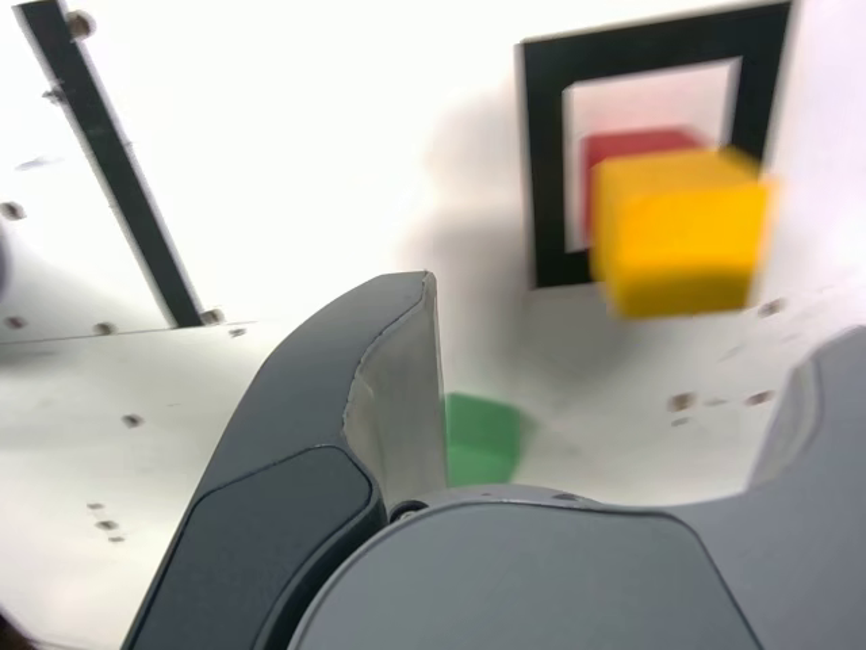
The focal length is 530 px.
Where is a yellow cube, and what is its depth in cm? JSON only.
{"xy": [677, 230], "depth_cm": 15.0}
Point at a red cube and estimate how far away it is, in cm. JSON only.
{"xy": [637, 145], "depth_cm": 19.6}
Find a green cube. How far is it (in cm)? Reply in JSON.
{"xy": [482, 439], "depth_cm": 29.6}
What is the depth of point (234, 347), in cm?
28.4
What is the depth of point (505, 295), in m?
0.256
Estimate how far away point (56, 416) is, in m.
0.324
